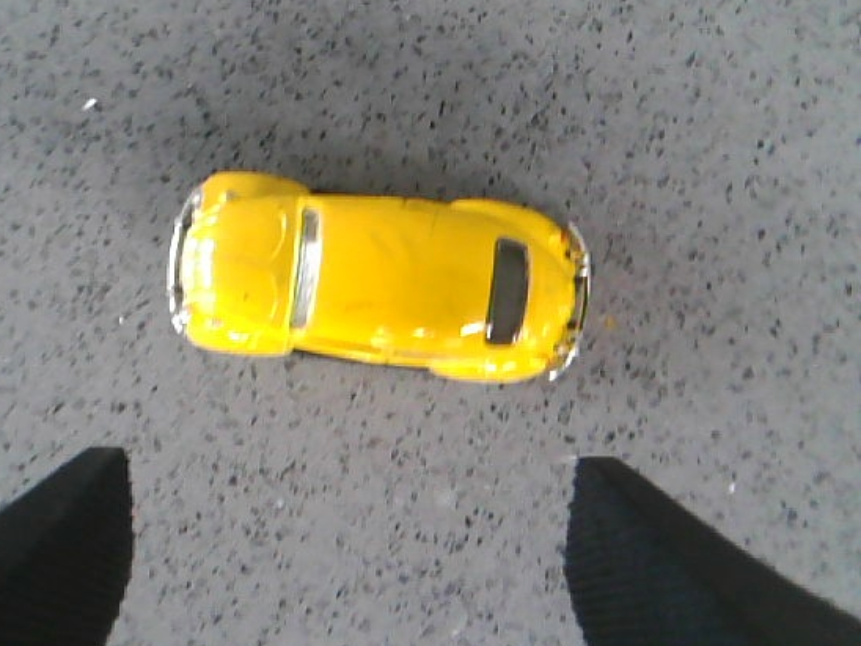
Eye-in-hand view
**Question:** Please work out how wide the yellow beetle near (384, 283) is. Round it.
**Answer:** 4 centimeters

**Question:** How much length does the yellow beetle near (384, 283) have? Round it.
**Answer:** 11 centimeters

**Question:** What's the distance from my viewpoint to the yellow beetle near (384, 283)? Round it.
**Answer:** 18 centimeters

